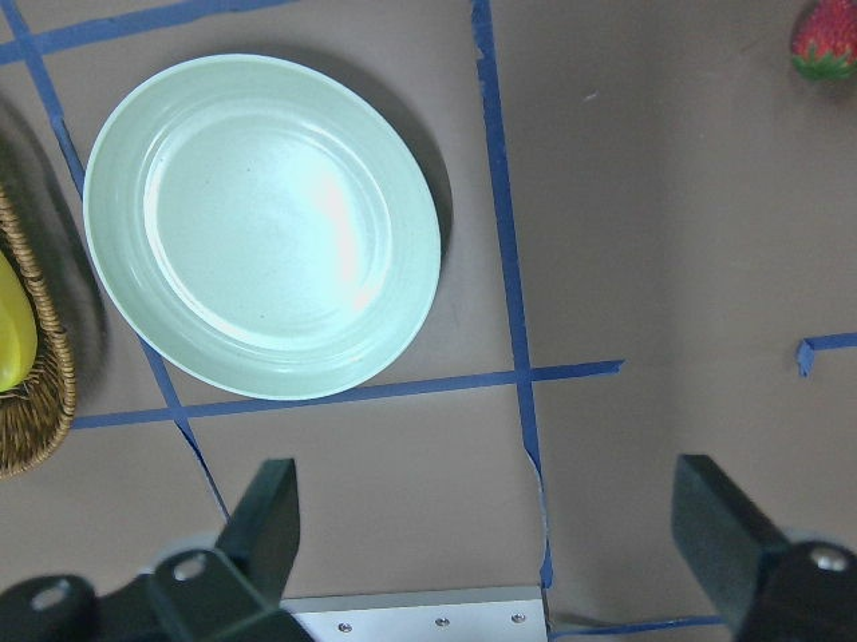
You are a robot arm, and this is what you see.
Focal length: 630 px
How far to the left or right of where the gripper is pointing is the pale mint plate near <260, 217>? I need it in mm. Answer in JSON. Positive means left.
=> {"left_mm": 117}
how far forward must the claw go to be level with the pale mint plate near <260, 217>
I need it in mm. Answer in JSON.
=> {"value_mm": 209}
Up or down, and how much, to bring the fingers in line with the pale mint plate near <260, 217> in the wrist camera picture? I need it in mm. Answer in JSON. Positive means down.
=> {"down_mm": -55}
